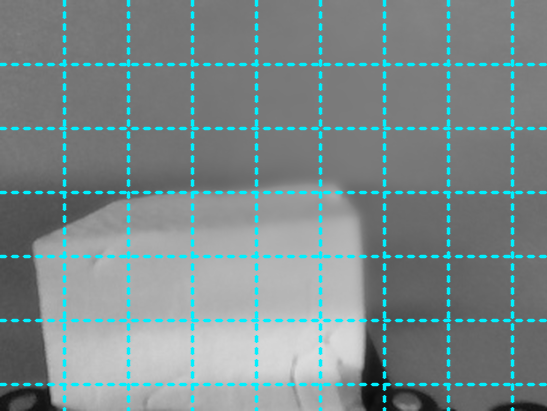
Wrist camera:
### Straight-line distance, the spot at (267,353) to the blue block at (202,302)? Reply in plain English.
Looks like 1.6 centimetres.

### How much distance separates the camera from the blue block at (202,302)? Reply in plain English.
It's about 11.5 centimetres away.

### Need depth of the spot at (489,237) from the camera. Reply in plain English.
Roughly 19.0 centimetres.

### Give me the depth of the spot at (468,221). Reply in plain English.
18.9 centimetres.

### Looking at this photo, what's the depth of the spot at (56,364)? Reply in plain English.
Approximately 11.5 centimetres.

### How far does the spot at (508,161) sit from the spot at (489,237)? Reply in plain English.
Straight line: 2.4 centimetres.

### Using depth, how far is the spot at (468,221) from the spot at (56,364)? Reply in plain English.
About 12.6 centimetres.

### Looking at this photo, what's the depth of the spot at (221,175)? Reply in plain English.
Around 18.1 centimetres.

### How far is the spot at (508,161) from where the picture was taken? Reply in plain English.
Close to 18.5 centimetres.

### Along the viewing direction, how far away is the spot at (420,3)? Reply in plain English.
The camera is 17.2 centimetres from the spot at (420,3).

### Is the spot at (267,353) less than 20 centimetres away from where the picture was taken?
yep

